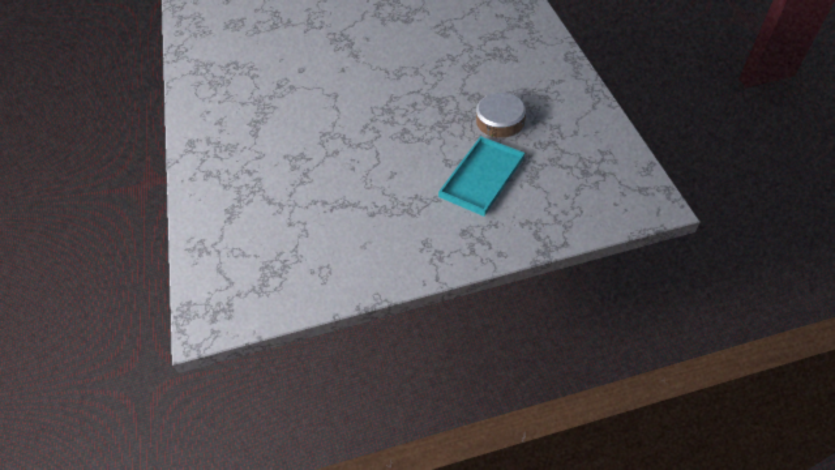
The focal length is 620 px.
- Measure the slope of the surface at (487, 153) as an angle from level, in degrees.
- 1°
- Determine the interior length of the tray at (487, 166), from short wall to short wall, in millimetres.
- 133 mm
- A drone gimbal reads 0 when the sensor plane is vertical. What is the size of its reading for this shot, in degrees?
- 54°
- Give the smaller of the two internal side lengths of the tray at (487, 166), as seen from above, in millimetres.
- 76 mm
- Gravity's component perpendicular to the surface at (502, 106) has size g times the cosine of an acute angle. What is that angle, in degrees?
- 0°
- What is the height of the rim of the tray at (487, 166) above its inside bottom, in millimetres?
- 10 mm
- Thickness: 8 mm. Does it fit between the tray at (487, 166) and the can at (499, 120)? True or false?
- true
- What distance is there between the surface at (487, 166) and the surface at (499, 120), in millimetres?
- 83 mm
